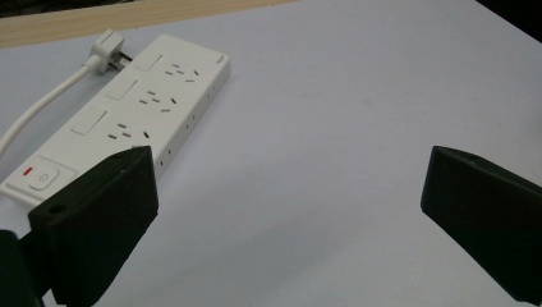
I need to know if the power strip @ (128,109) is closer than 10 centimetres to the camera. No
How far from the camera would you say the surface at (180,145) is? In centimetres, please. It's 25.6 centimetres away.
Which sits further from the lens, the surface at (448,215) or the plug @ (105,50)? The plug @ (105,50), I'd say.
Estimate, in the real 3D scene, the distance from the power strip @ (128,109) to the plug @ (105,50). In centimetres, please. Around 7.8 centimetres, point to point.
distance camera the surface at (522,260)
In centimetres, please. Maybe 6.6 centimetres.
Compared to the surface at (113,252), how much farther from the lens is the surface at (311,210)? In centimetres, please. Depth difference is 17.1 centimetres.
